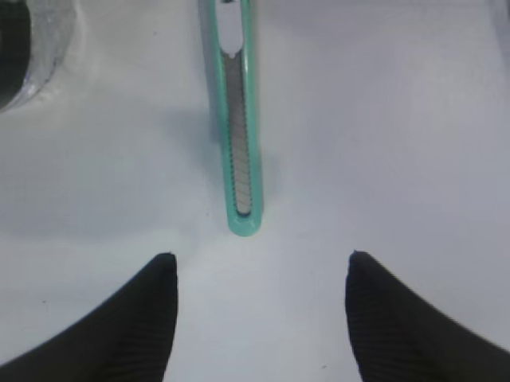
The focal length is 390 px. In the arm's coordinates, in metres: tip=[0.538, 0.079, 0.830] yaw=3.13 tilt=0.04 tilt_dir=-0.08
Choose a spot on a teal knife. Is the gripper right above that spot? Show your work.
Teal knife: pixel (240, 119)
Going straight down, the gripper lands at: (265, 209)
Error right in the image: about -0.010 m
Error up in the image: about 0.039 m
Image right, in the arm's axes = (cos(yaw), sin(yaw)) = (cos(3.13), sin(3.13)) = (-1.000, 0.012)
Image up, in the arm's axes = (-sin(yaw), cos(yaw)) = (-0.012, -1.000)
Move = error right * image right + error up * image up = -0.010 * (-1.000, 0.012) + 0.039 * (-0.012, -1.000) = (0.010, -0.039) m
Target = tip + move = (0.538, 0.079) + (0.010, -0.039) = (0.548, 0.040) m
Length of the move = sqrt(0.010^2 + (-0.039)^2) = 0.040 m
Lined up (within 0.02 m)? 0.040 >= 0.02, so no
